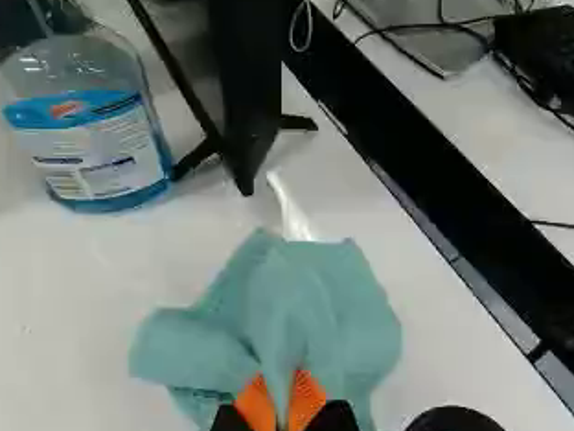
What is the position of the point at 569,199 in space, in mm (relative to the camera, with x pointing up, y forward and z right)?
(12, 415, 258)

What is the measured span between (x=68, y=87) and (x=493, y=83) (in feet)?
1.369

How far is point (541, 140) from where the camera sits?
0.460 meters

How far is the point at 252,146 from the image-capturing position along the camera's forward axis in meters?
0.341

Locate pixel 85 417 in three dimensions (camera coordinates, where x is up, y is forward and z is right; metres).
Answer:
(-0.143, 0.293, -0.146)

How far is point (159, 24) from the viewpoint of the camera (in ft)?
1.384

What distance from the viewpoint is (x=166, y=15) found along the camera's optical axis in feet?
1.247

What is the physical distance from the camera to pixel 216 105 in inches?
13.28

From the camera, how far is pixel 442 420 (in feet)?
0.962

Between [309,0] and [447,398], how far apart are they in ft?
1.606

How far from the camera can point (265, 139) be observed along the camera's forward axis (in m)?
0.362

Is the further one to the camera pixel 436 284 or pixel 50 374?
pixel 436 284

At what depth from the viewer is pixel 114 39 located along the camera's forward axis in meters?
0.339

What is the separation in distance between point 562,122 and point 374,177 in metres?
0.207

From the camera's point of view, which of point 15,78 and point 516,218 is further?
point 516,218

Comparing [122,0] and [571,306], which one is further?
[122,0]

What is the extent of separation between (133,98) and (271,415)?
0.894 feet
